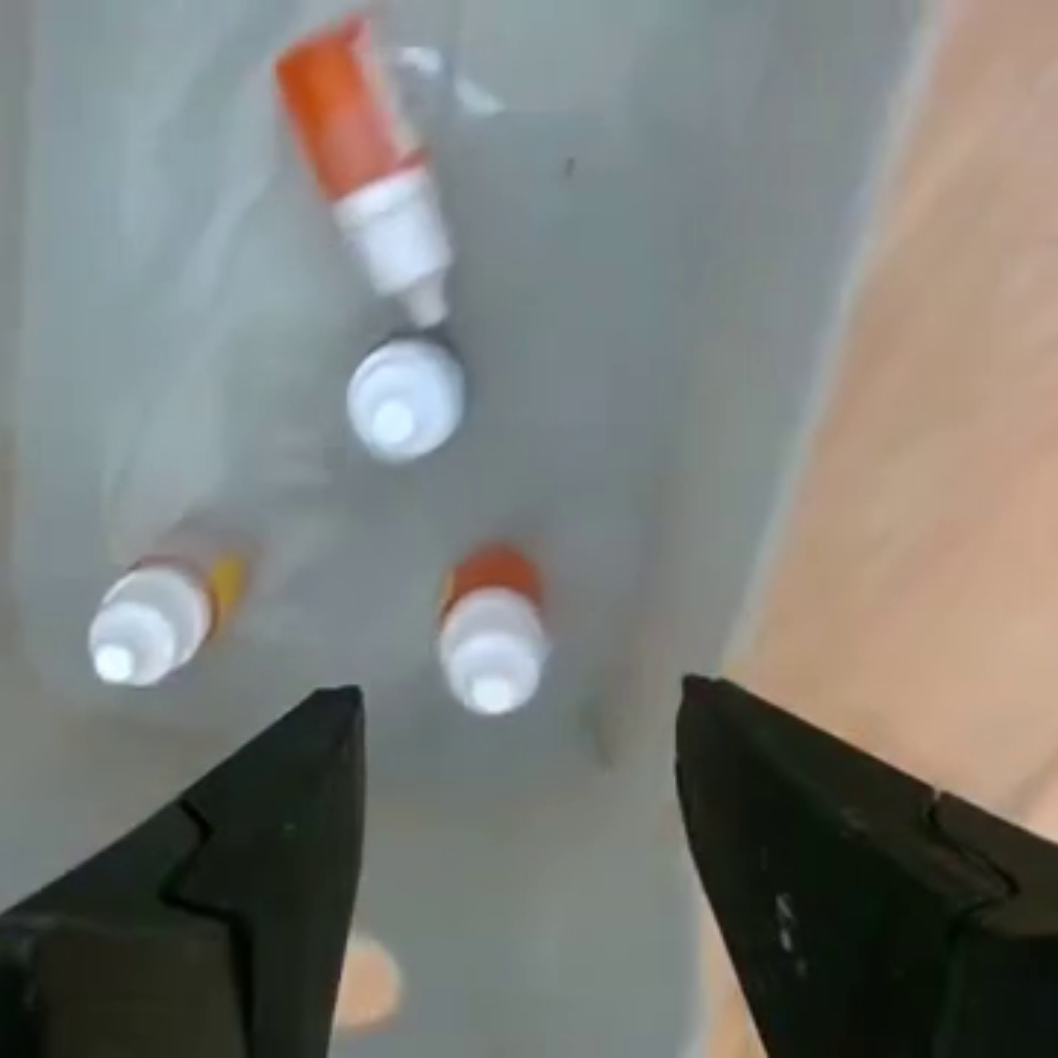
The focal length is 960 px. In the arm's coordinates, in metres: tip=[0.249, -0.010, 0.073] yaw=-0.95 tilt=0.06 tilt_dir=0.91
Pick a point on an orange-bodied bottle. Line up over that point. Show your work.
Orange-bodied bottle: at (492, 636)
Spot straight below the gripper: (486, 522)
Offset right in the image ≈ 0.000 m
Offset up in the image ≈ -0.009 m
Image right, in the arm's axes = (cos(yaw), sin(yaw)) = (cos(-0.95), sin(-0.95)) = (0.582, -0.813)
Image up, in the arm's axes = (-sin(yaw), cos(yaw)) = (0.813, 0.582)
Move = offset right * image right + offset up * image up = 0.000 * (0.582, -0.813) + (-0.009) * (0.813, 0.582) = (-0.007, -0.005) m
Goal = tip + move = (0.249, -0.010) + (-0.007, -0.005) = (0.242, -0.015) m
Distance to move = sqrt((-0.007)^2 + (-0.005)^2) = 0.009 m
Lined up to begin with (within 0.02 m)? 0.009 < 0.02, so yes
